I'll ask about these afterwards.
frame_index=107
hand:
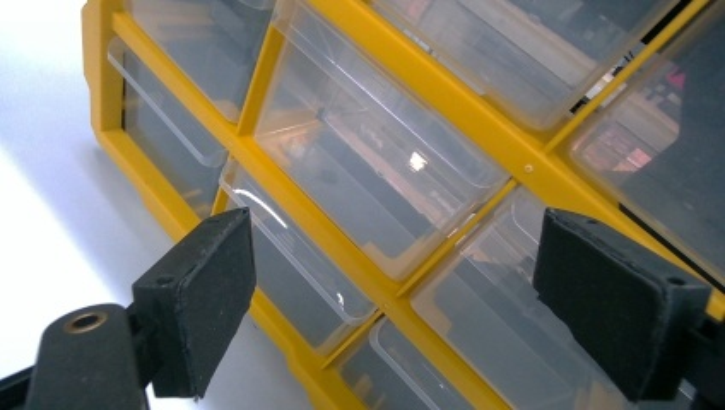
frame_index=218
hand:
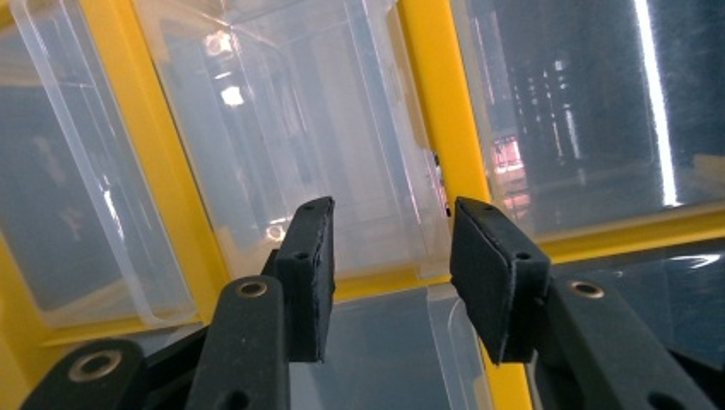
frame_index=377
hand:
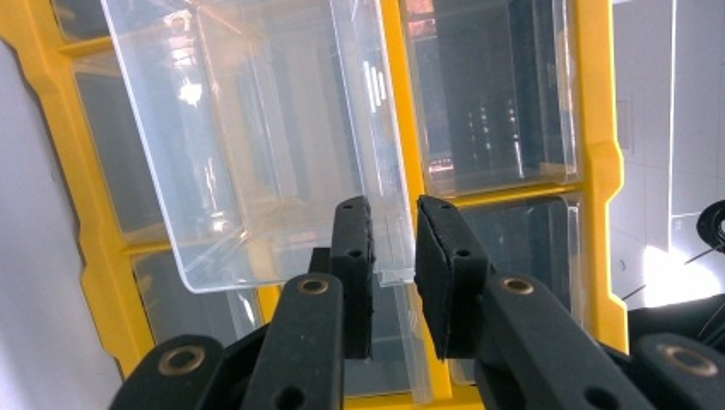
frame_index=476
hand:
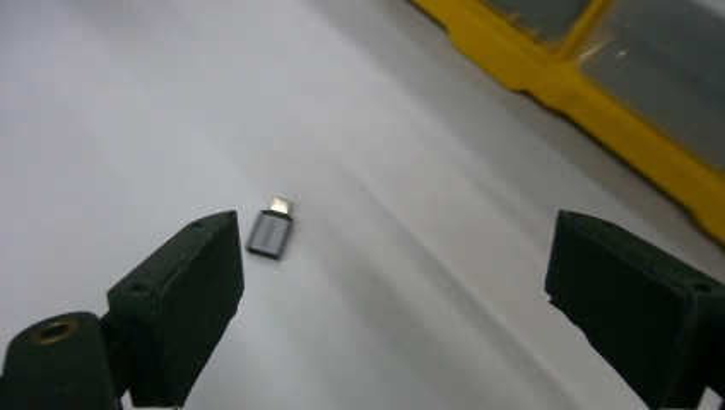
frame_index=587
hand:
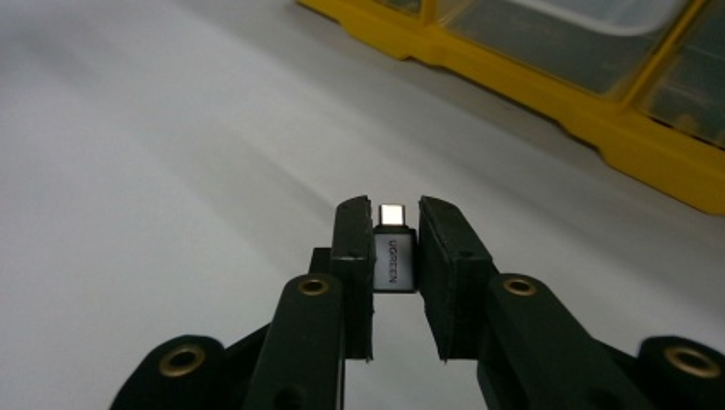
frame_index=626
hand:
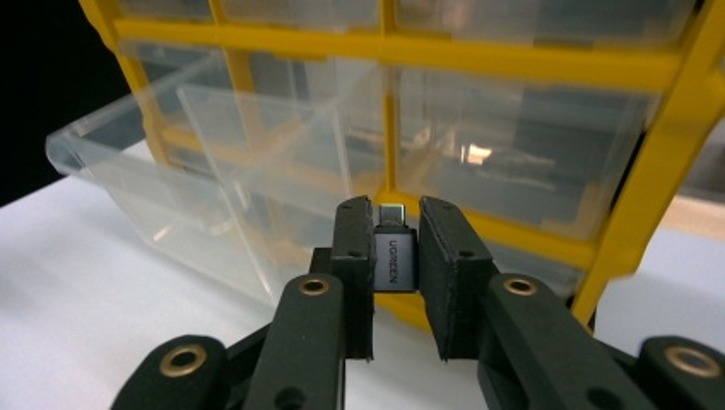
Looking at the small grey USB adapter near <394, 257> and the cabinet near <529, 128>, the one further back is the cabinet.
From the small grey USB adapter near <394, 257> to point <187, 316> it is 30 cm.
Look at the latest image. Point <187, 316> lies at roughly 32 cm from the camera.
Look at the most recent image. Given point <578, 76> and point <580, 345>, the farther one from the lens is point <578, 76>.
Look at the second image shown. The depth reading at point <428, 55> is 10 cm.
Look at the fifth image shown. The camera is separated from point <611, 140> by 18 cm.
